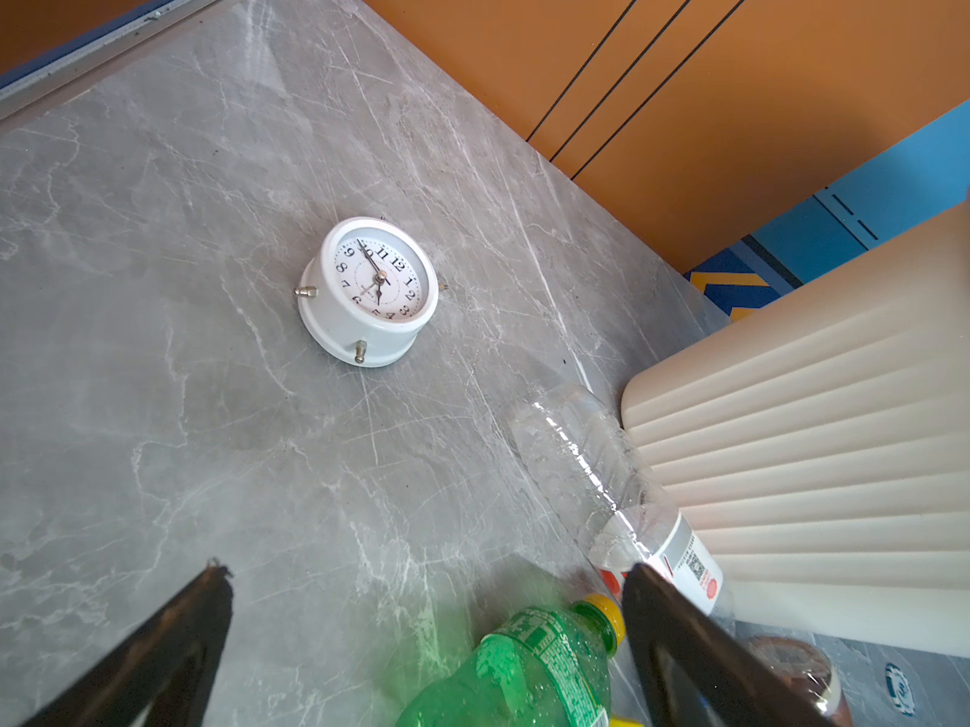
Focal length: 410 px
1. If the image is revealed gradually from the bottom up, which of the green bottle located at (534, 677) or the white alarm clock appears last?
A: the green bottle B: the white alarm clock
B
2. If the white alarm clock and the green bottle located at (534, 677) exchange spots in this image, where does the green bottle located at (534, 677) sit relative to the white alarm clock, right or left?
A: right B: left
B
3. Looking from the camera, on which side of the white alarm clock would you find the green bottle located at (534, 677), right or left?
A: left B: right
B
